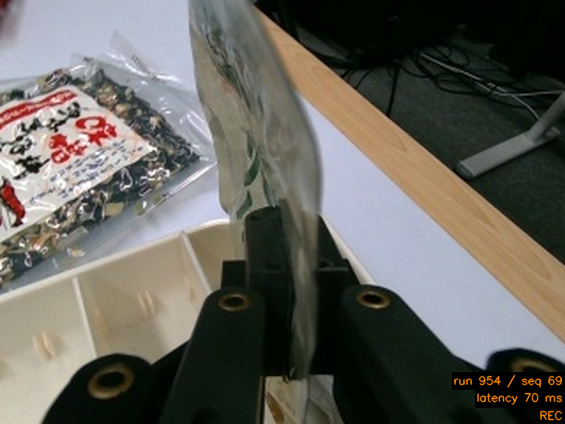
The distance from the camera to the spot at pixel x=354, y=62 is 1.6 meters.
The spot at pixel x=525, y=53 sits 1.7 meters from the camera.
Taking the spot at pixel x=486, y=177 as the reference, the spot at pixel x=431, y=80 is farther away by 0.3 meters.
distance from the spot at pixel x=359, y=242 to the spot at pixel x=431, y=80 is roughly 1.6 meters
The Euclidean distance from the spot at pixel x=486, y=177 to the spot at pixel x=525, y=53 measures 0.7 meters.
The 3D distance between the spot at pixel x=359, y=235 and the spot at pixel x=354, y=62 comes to 1.5 meters.
